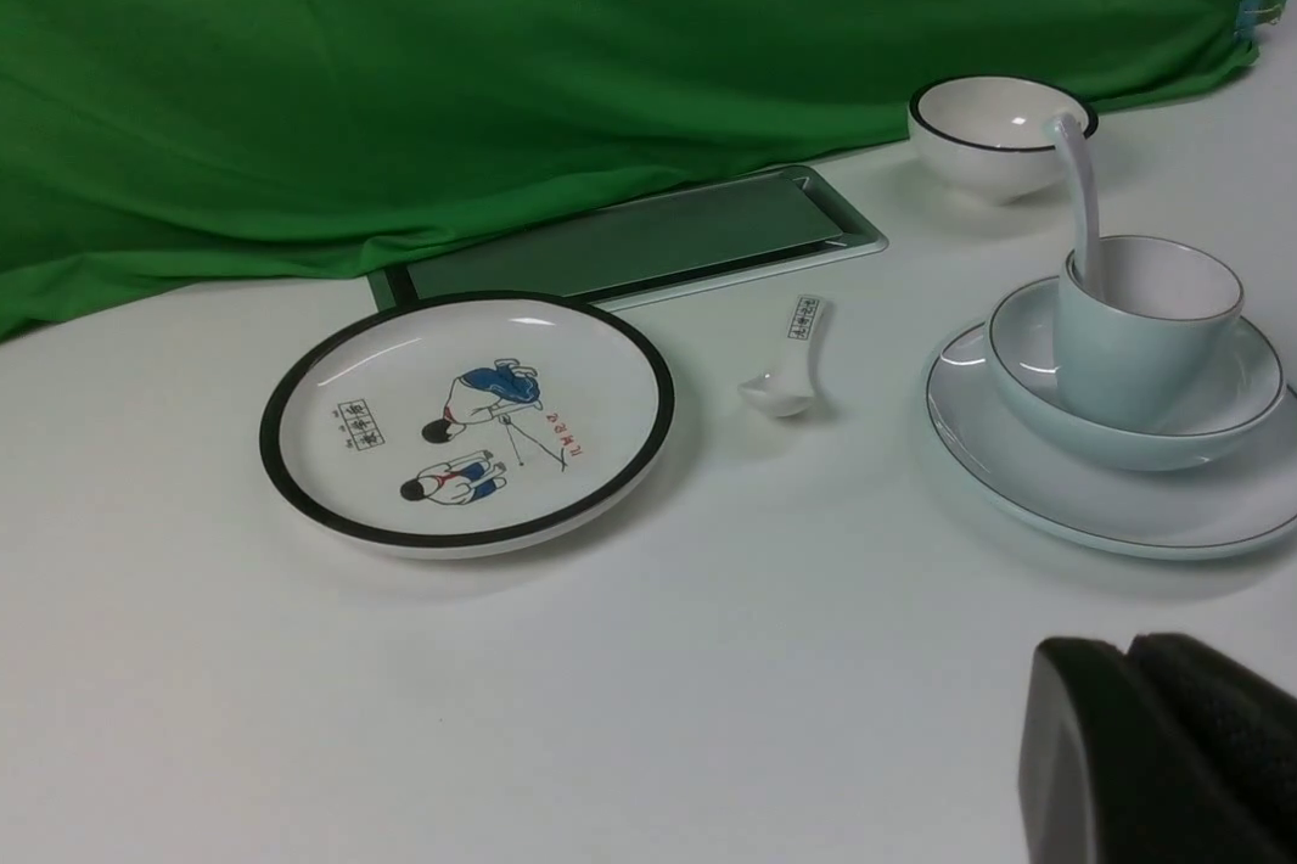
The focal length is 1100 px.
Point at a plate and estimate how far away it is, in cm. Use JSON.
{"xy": [470, 418], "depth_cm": 53.3}
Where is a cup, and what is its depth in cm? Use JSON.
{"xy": [1145, 326], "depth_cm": 44.9}
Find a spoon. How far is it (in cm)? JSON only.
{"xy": [778, 391], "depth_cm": 53.6}
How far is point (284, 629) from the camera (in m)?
0.443
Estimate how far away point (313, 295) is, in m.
0.629
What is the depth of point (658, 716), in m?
0.409
